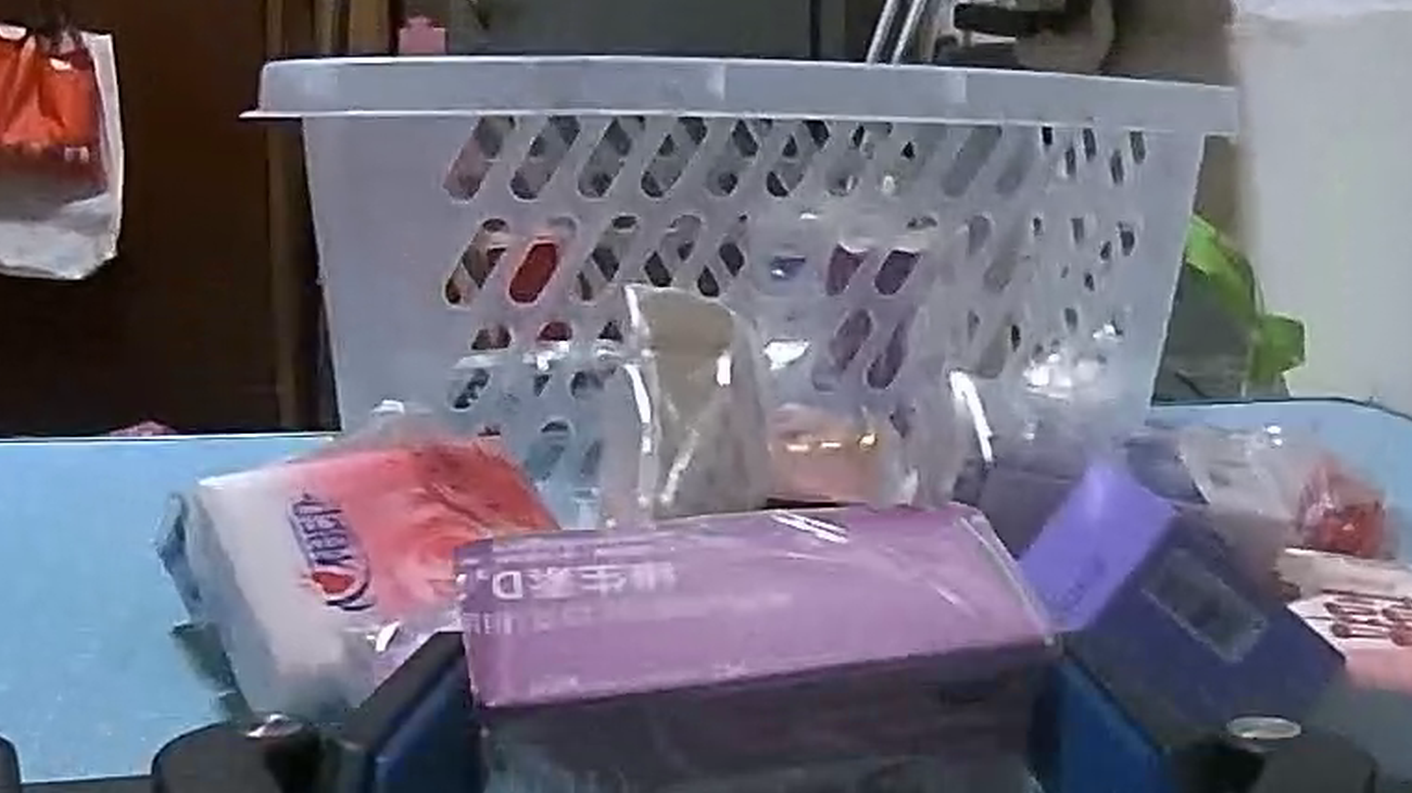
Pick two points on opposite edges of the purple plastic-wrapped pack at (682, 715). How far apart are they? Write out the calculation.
Real size ≈ 5.5 cm
Opposite edges: (485, 736), (1040, 679)
Size in pixels = √((1040 - 485)² + (736 - 679)²) = 558 px
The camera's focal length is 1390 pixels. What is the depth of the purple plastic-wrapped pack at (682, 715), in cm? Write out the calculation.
Distance = focal length · real size / size in pixels = 1390 · 5.5 / 558 = 13.7 cm
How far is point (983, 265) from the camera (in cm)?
37.4
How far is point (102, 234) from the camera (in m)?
2.142
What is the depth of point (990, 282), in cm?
37.6
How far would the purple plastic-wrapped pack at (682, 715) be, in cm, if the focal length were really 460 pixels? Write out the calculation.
Distance = focal length · real size / size in pixels = 460 · 5.5 / 558 = 4.5 cm
